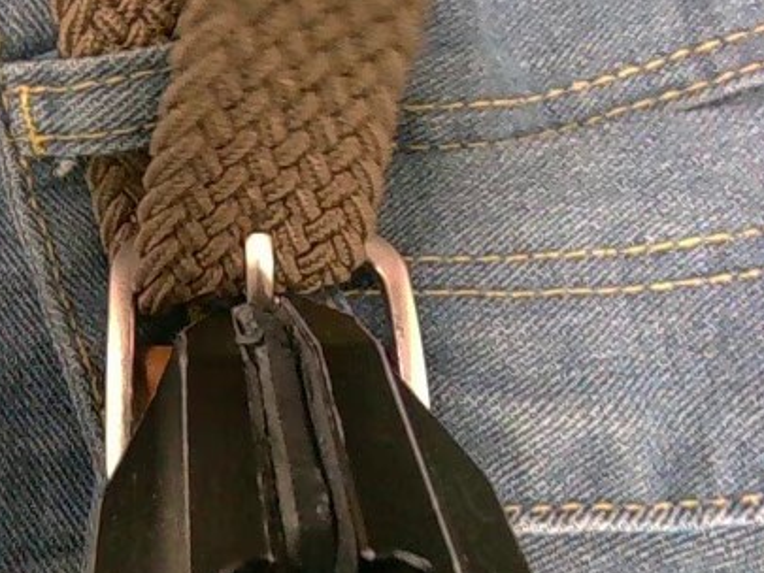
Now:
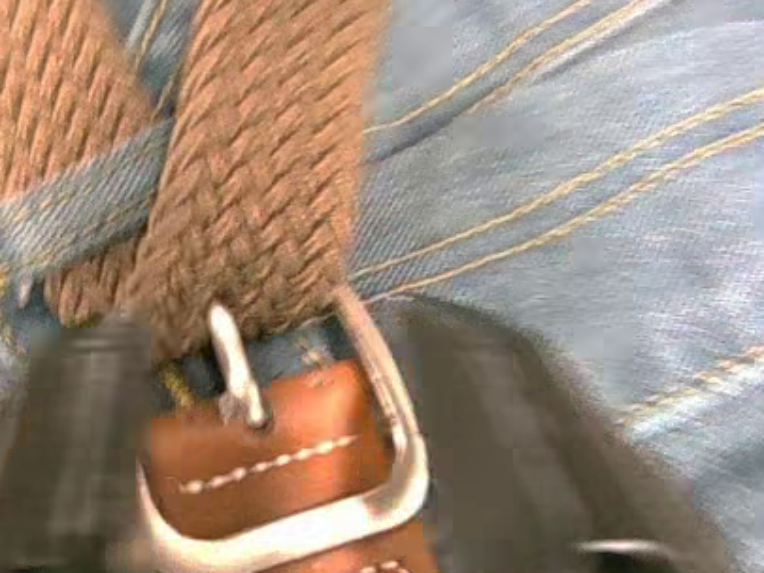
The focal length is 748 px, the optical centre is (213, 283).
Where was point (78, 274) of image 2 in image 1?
[124, 170]
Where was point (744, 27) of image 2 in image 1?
out of view
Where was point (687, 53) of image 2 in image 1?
out of view
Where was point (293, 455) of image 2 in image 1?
hidden
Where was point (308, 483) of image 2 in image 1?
hidden
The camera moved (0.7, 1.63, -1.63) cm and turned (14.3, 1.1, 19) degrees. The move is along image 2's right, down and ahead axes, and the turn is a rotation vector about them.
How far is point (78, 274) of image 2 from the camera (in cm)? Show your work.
In image 1: (124, 170)
Lens distortion: small
With the camera's turn undone = (124, 170) rotated by (-14.3, -1.1, -19) degrees = (109, 392)
Disparity in y = 392 − 274 = 118 px
Pixels from centre = 392 − 283 = 109 px
Depth = (focal length × move down − pixels from centre × move ahead) / disparity = (748 × 1.63 − 109 × (-1.63)) / 118 = (1219.24 − (-177.67)) / 118 = 1396.91 / 118 = 11.8 cm
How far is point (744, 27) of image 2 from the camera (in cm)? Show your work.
In image 1: out of view, so can't triangulate
Depth ≈ 14.6 cm
